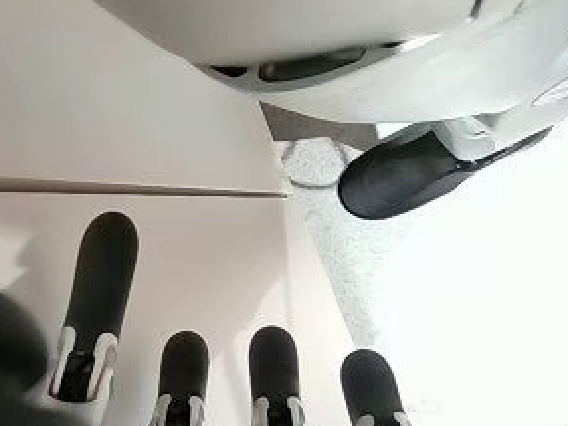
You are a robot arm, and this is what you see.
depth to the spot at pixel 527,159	0.58 meters.
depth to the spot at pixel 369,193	0.55 meters.
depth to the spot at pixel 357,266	0.60 meters.
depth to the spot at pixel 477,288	0.59 meters.
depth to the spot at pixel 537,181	0.58 meters.
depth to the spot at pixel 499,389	0.59 meters.
